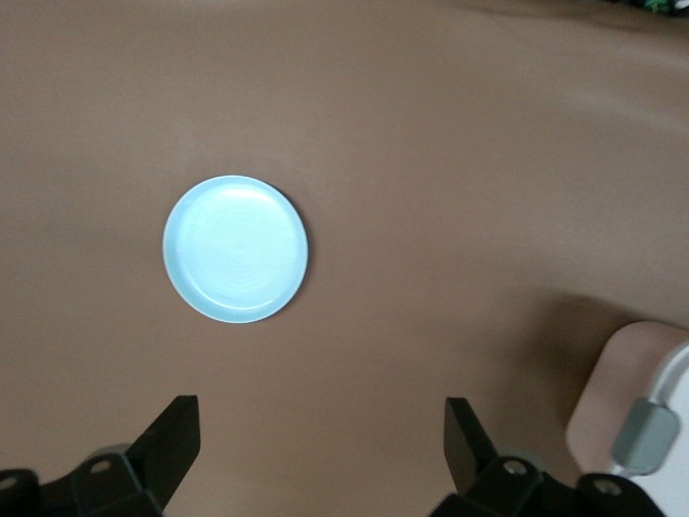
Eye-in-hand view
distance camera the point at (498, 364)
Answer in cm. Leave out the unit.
53
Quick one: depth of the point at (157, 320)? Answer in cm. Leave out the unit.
56
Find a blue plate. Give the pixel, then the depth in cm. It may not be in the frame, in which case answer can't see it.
(236, 249), 53 cm
